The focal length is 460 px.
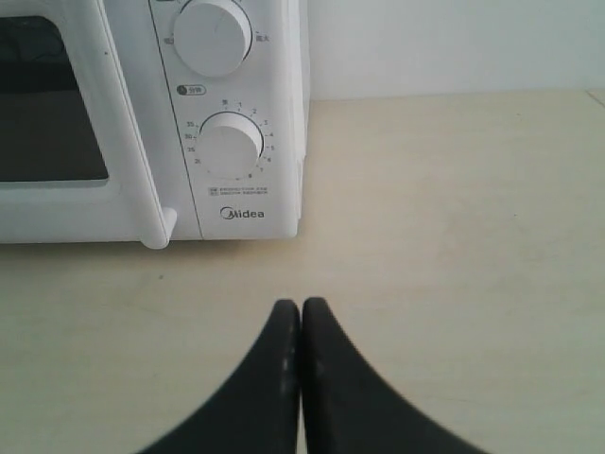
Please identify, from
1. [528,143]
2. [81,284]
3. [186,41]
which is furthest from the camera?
[528,143]

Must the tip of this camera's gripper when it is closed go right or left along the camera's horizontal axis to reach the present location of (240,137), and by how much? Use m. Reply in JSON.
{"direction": "left", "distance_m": 0.041}

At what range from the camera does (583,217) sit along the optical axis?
42.3 cm

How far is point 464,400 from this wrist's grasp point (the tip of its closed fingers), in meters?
0.209

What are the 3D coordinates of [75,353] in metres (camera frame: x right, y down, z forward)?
(-0.157, 0.102, 0.327)

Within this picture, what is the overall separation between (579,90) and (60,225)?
0.670 meters

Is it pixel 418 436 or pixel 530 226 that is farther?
pixel 530 226

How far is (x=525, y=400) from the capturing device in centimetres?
28.1

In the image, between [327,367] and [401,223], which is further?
[401,223]

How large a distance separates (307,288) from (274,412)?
0.985ft

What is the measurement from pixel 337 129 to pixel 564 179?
26.3 cm

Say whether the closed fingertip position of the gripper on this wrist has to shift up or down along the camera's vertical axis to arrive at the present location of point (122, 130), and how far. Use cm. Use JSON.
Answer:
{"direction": "up", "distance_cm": 8.0}

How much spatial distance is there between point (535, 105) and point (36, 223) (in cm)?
59.7

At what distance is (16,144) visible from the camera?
1.151 feet

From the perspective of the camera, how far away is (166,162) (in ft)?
1.149

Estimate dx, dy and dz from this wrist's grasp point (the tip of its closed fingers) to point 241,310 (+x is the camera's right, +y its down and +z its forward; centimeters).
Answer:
(-4.4, 4.7, 23.2)

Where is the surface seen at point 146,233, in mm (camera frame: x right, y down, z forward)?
(-115, 20, 346)

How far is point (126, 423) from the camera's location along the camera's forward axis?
283 millimetres

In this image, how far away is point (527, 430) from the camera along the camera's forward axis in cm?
26.6

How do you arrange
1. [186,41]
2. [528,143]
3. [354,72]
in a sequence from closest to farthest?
1. [186,41]
2. [528,143]
3. [354,72]

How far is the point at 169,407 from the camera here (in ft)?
0.950

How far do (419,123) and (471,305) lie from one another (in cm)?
31.4

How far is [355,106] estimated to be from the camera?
655 millimetres

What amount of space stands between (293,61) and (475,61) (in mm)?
400

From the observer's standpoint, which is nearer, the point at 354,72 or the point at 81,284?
the point at 81,284

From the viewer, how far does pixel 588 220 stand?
0.418 meters

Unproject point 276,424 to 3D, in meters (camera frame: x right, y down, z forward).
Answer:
(-0.003, 0.031, 0.066)
